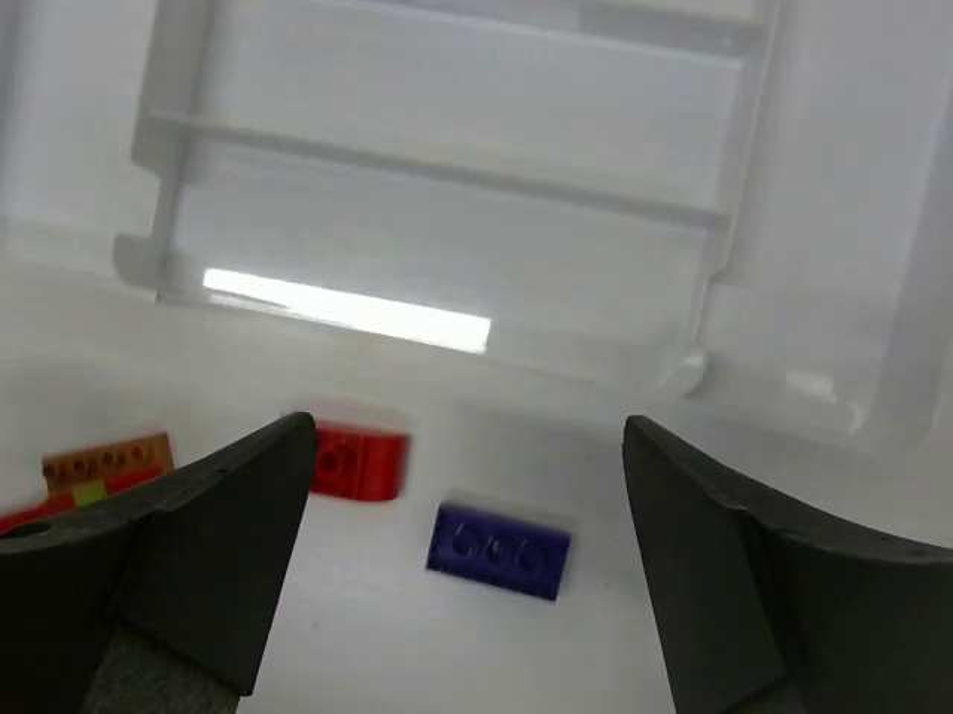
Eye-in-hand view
Does the blue lego surpass 0.048 meters in width?
=> No
How long is the blue lego at its longest point, in m?
=> 0.063 meters
